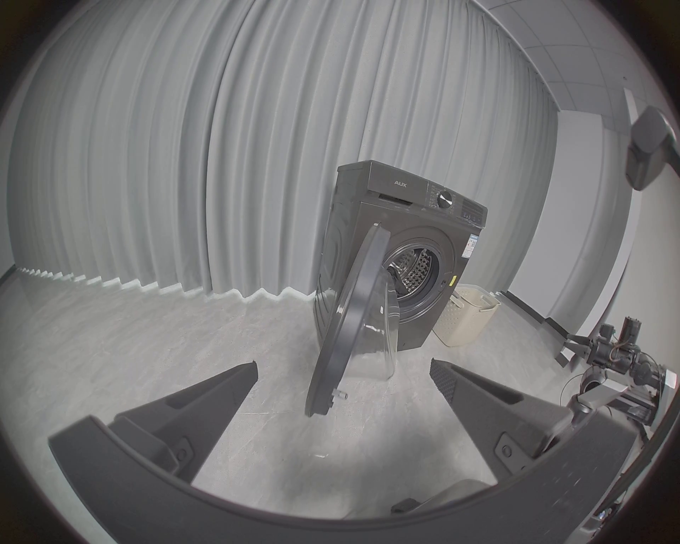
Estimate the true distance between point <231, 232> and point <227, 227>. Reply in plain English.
Best guess: 36 millimetres.
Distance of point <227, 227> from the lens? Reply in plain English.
930 millimetres, roughly.
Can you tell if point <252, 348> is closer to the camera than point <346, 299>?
no
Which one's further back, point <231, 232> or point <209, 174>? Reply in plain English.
I think point <231, 232>.
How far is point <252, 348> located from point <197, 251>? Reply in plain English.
637 millimetres
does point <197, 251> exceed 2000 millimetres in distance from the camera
no
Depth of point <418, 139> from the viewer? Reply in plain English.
Depth: 923 millimetres.
